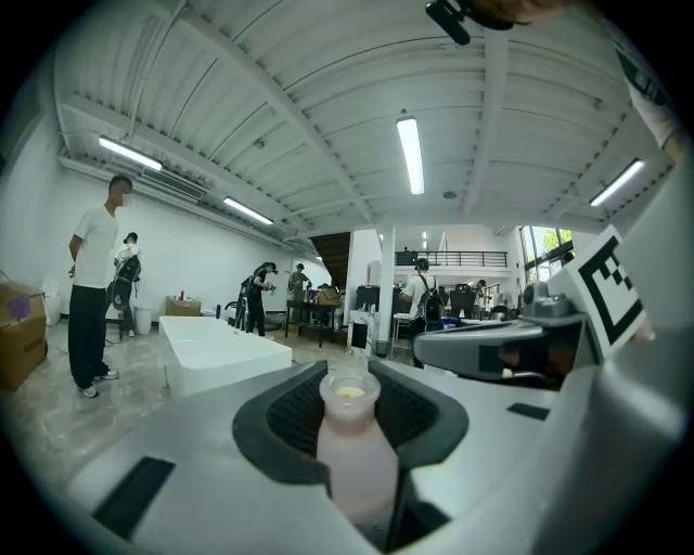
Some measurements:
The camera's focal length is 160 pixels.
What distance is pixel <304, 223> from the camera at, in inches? 114.9 inches
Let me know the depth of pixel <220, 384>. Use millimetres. 503 millimetres
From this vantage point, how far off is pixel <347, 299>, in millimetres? 2761 millimetres
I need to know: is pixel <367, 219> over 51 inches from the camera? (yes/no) yes
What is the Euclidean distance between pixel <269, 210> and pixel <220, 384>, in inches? 95.4 inches
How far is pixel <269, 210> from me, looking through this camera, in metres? 2.291 metres
